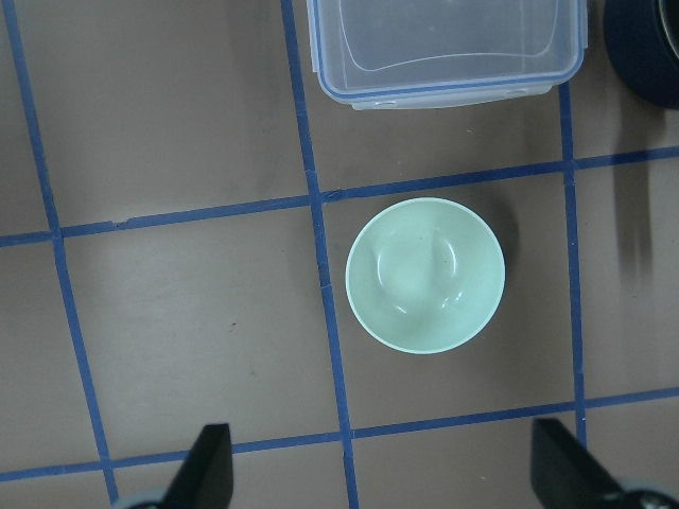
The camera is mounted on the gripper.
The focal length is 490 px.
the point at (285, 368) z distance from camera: 0.49 m.
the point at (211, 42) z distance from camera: 0.44 m.
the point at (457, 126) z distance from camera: 0.45 m.
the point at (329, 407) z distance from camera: 0.49 m.
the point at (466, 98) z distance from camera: 0.39 m.
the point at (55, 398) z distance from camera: 0.49 m.
